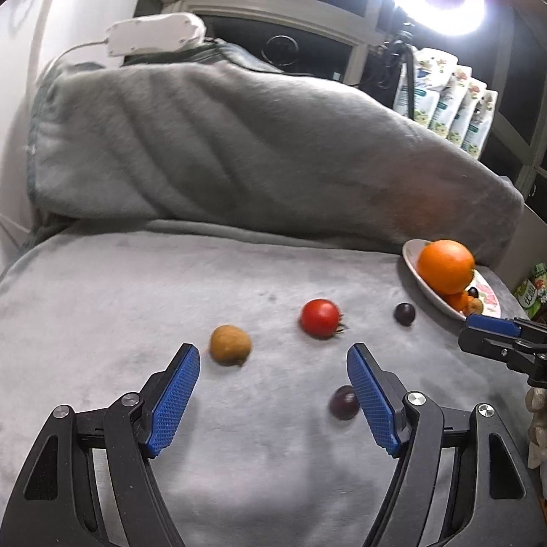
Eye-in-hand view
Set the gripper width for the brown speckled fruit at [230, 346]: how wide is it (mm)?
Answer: 29 mm.
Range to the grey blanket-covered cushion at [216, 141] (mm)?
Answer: 225 mm.
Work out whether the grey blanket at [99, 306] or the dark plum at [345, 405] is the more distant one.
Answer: The grey blanket.
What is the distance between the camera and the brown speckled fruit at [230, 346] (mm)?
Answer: 171 mm.
